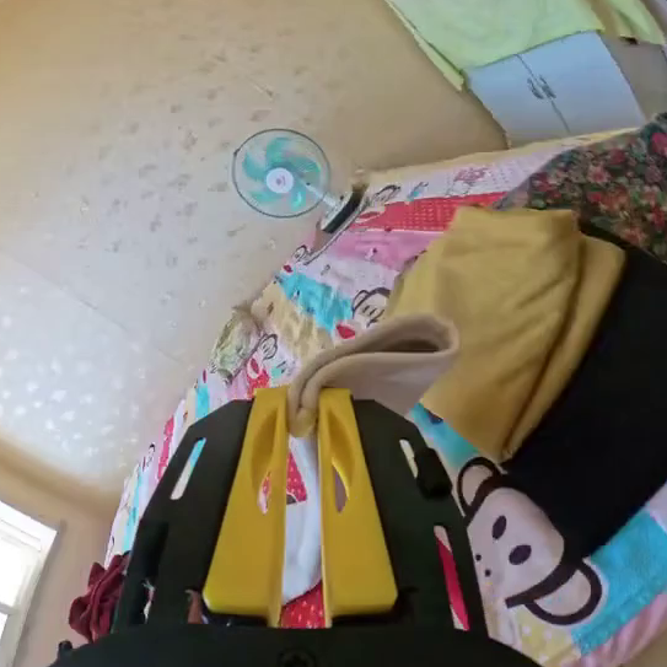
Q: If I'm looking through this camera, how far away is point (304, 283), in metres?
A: 1.167 m
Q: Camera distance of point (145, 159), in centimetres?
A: 119.6 cm
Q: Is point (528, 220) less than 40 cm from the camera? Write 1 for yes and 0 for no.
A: 1
